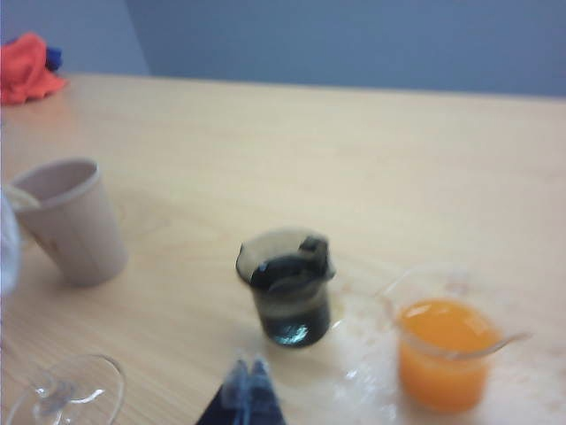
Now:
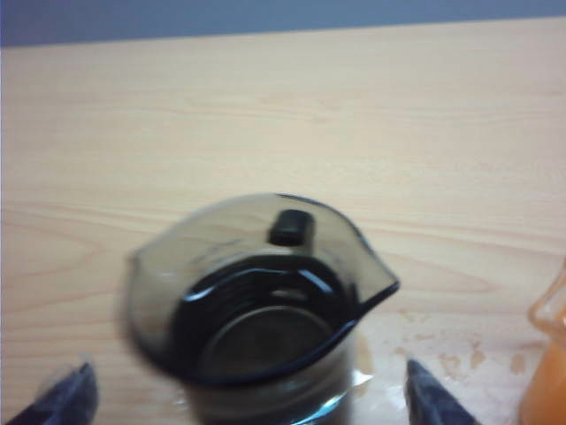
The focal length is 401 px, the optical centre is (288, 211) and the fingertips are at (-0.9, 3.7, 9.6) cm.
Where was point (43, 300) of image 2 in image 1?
[194, 258]
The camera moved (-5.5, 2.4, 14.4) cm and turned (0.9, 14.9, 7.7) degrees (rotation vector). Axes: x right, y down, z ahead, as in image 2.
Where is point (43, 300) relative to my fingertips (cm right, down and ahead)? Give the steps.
In image 1: (194, 258)
Lens distortion: small
With the camera's turn undone = (194, 258) rotated by (-0.9, -14.9, -7.7) degrees = (83, 290)
Shift in x = 83 - 43 = 40 px
Pixels from centre = 83 - 288 = -205 px
Depth = (focal length × move right - pixels from centre × move ahead) / shift = (401 × (-5.5) - (-205) × 14.4) / 40 = (-2205.5 - (-2952)) / 40 = 746.5 / 40 = 18.7 cm
Right of the camera = (x - centre x) × depth / focal length = (43 - 288) × 18.7 / 401 = -11.4 cm
Down from the camera = (y - centre y) × depth / focal length = (300 - 211) × 18.7 / 401 = 4.2 cm
From the fingertips = (right, down, depth) - fingertips = (-11.4, 4.2, 18.7) - (-0.9, 3.7, 9.6) = (-10.5, 0.5, 9.1) cm
Between the fingers? no
